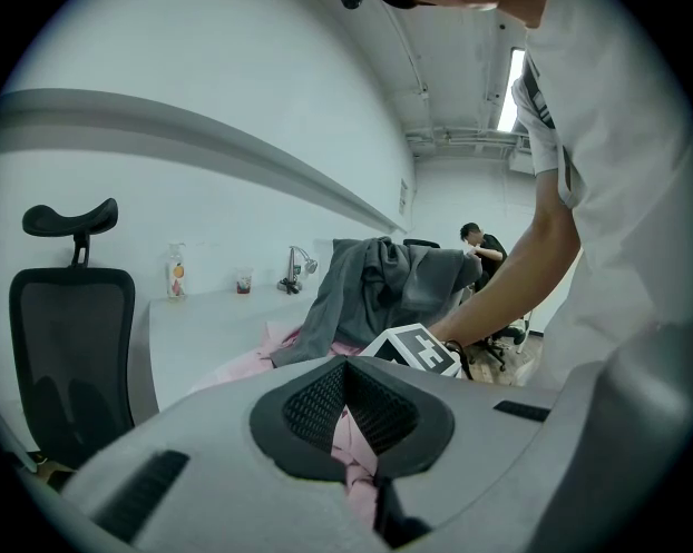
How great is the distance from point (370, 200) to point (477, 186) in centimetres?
243.3

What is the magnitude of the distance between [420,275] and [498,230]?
3285 millimetres

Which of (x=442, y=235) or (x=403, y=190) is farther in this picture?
(x=442, y=235)

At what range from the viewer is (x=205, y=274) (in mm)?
654

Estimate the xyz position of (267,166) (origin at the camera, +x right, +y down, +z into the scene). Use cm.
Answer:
(-43.8, -61.9, 79.5)

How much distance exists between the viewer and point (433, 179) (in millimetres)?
2755

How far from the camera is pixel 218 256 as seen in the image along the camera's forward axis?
696mm

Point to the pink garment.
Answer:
(352, 443)

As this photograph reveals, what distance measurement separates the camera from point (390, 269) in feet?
1.051

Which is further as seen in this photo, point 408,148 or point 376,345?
point 408,148

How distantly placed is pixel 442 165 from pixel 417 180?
1.926ft

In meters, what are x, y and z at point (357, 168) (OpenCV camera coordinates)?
(0.091, -0.912, 1.280)

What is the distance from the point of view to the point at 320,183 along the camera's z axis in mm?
1117

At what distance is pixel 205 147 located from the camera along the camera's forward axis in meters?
0.502

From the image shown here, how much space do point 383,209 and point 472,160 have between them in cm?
235.6

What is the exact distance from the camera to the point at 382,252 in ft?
1.073

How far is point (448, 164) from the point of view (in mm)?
2563

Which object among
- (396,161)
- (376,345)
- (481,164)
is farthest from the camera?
(481,164)

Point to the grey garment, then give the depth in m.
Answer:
(371, 286), 0.342 m
